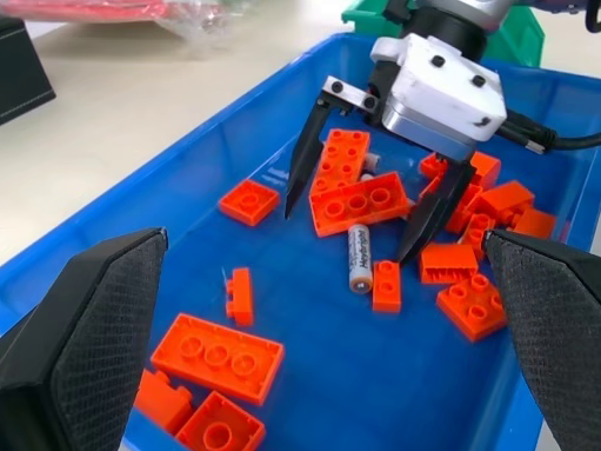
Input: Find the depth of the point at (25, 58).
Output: 433 mm
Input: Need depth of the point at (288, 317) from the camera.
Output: 252 mm
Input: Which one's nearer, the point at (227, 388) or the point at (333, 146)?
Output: the point at (227, 388)
